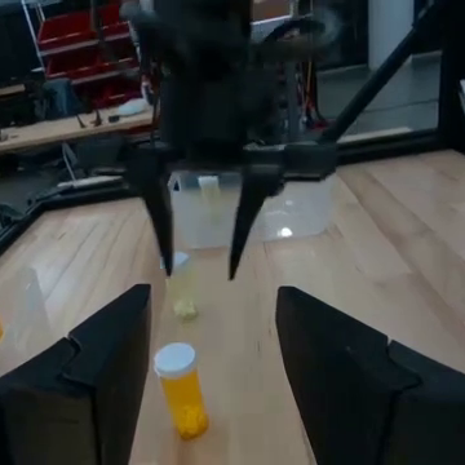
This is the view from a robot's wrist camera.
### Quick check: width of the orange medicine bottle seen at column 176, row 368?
2.3 centimeters

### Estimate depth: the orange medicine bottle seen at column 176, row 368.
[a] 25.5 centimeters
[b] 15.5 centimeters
[a] 25.5 centimeters

